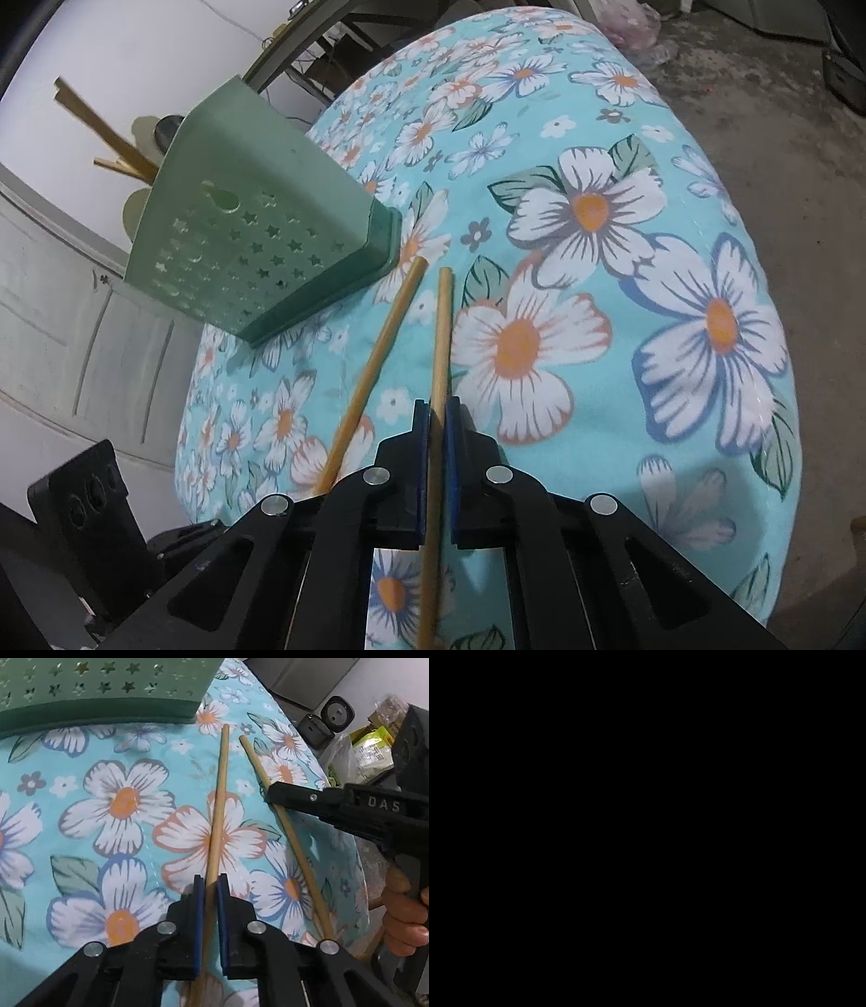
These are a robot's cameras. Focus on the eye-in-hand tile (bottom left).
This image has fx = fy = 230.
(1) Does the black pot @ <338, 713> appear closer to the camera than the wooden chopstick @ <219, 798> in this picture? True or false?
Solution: false
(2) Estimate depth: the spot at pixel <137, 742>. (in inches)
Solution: 5.5 in
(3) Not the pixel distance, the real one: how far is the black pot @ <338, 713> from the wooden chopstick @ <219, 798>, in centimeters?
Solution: 171.7 cm
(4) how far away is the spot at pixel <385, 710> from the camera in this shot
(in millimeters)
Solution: 1107 mm
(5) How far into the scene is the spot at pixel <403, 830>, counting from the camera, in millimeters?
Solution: 91 mm
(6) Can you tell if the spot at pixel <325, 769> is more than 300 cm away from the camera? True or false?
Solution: false
